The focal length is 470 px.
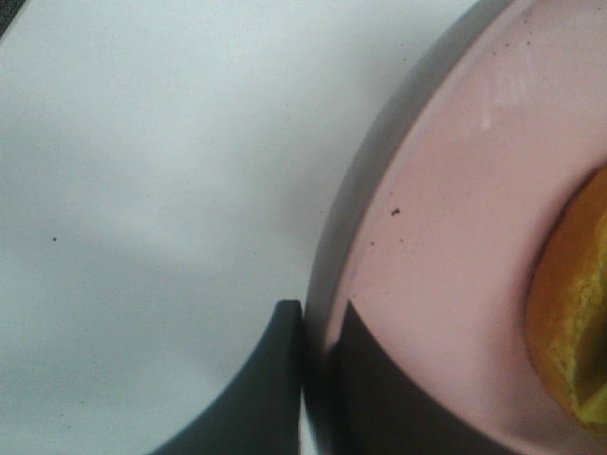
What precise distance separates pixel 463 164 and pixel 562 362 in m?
0.065

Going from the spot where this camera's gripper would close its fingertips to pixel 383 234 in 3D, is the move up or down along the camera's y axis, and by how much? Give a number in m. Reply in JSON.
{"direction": "up", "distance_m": 0.025}

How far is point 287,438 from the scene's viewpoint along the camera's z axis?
0.205 feet

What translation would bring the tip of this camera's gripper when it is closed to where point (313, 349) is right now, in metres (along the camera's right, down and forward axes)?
(0.002, -0.004, -0.027)

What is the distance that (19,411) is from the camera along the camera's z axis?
0.180m

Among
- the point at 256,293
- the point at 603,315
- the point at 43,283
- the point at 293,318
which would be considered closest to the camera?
the point at 293,318

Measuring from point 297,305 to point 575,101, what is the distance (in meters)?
0.087

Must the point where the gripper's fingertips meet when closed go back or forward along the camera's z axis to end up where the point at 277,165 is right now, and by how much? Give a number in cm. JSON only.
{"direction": "forward", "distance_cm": 6.4}

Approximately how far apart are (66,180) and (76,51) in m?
0.042

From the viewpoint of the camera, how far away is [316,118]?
0.184 meters

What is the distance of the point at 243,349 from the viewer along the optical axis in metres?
0.214

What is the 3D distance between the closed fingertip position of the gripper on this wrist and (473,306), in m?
0.050

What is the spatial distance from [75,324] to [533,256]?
0.519ft

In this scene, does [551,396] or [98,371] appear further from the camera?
[98,371]

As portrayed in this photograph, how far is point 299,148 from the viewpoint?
0.186m

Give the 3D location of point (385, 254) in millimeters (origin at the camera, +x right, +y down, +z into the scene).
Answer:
(20, 11, 115)

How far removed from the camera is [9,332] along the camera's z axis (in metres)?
0.167

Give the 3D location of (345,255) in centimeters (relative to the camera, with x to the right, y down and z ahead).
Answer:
(0.8, 0.9, 9.0)

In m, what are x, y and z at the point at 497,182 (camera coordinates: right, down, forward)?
(0.050, -0.007, 0.124)

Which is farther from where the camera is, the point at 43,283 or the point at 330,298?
the point at 43,283

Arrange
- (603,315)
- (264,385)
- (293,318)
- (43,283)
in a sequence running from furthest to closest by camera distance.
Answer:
(43,283)
(603,315)
(293,318)
(264,385)

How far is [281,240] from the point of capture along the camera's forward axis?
20.0cm

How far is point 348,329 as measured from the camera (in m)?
0.097

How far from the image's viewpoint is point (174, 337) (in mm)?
196

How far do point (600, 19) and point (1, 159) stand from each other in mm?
170

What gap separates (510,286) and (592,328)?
2.3 cm

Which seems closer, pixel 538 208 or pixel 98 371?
pixel 538 208
